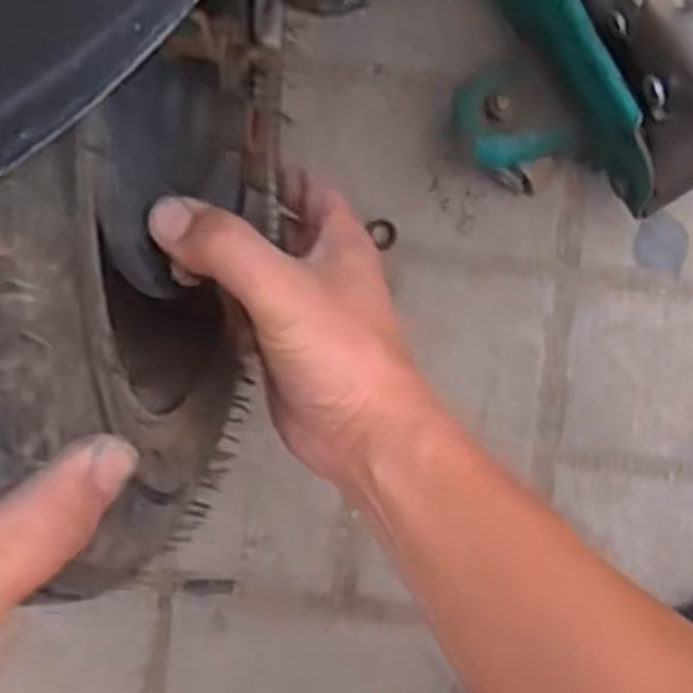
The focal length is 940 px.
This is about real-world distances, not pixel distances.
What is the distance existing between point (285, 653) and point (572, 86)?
329mm

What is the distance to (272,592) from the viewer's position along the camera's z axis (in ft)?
1.69

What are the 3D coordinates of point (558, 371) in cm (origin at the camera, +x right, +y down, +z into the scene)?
(11.8, 1.5, 51.9)

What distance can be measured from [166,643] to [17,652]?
3.19 inches

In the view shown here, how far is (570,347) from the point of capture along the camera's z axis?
519 millimetres

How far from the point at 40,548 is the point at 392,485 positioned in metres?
0.13

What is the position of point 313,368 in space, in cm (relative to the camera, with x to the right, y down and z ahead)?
(-1.1, 0.9, 33.6)

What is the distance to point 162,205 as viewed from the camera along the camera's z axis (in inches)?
13.15

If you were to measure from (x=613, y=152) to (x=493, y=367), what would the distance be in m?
0.13

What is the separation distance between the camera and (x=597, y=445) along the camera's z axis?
511mm

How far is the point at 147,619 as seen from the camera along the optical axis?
520 millimetres

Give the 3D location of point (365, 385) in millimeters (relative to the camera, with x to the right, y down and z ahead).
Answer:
(7, 14, 339)

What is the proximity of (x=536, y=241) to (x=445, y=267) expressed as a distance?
5.2cm

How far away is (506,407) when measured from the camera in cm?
51.8

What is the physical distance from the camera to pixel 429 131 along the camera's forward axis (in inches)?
21.55

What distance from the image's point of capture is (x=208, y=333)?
0.41 metres

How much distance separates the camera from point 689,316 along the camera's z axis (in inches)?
20.23

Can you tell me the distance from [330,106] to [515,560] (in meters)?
0.33
